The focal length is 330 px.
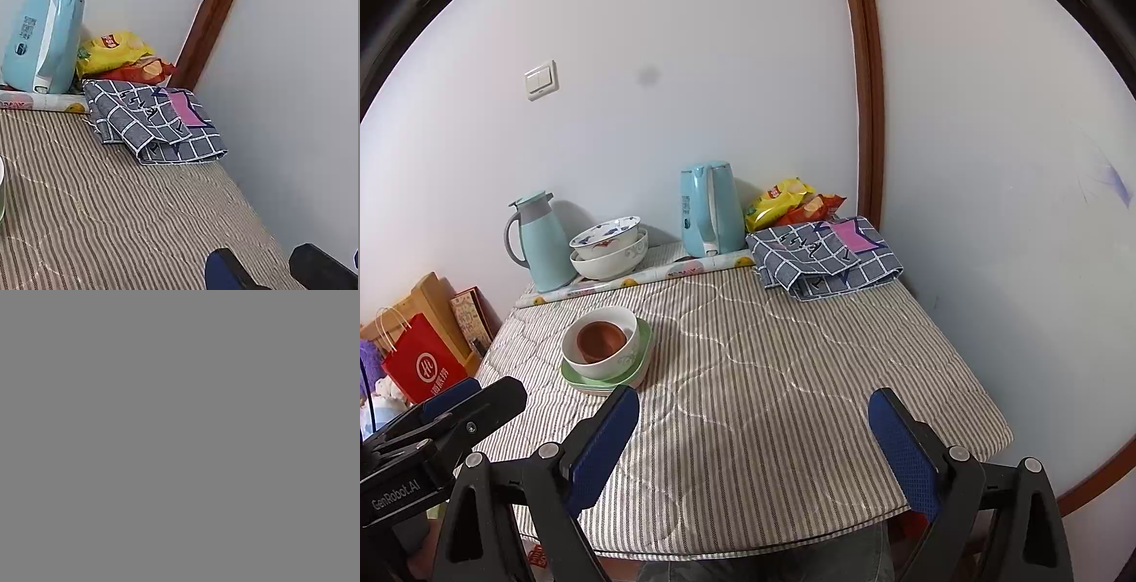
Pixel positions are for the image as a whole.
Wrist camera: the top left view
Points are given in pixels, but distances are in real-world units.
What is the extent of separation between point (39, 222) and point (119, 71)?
0.419 m

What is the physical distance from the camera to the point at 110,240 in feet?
1.315

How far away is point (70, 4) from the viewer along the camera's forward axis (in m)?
0.487

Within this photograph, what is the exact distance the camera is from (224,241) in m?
0.510

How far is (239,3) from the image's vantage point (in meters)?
0.808

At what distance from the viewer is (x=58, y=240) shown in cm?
35.9

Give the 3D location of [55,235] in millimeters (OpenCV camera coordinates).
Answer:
(-143, 109, 361)

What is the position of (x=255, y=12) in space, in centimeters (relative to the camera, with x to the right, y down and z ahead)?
(20.6, -32.4, 77.2)

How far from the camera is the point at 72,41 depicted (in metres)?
0.577

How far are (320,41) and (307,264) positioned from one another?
617 mm

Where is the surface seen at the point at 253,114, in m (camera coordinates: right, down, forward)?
(0.185, -0.074, 0.791)

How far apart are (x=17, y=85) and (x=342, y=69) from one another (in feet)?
2.105

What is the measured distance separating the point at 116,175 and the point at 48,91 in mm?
219

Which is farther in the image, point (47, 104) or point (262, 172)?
point (262, 172)

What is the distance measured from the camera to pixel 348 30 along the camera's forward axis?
1.926ft

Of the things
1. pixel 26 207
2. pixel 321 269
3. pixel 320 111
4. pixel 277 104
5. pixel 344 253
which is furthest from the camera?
pixel 277 104

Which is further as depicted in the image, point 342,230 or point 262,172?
point 262,172

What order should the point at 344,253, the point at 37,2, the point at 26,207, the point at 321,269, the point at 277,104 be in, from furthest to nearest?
the point at 277,104 > the point at 344,253 > the point at 37,2 > the point at 26,207 > the point at 321,269

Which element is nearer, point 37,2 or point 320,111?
point 37,2

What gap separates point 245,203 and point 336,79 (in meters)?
0.315

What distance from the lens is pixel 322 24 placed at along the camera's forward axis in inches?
24.96

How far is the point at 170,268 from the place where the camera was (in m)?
0.410

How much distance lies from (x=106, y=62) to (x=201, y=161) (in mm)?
287
